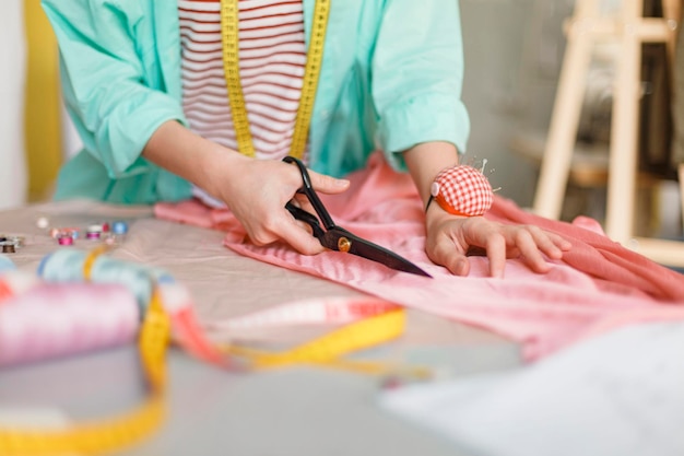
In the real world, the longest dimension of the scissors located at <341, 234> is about 20cm.
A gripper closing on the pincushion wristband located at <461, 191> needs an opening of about 7cm.
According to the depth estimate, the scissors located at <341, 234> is 121cm from the camera.
